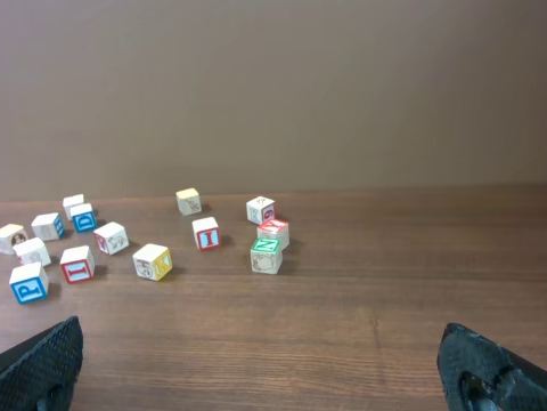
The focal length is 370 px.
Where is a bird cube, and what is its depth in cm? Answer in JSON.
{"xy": [152, 258], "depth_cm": 42.1}
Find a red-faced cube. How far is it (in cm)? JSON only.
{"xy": [204, 226], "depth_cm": 47.8}
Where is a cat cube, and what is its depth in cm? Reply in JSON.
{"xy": [111, 235], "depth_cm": 48.0}
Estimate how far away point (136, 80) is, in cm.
57.0
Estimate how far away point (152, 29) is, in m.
0.534
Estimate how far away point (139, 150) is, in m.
0.622
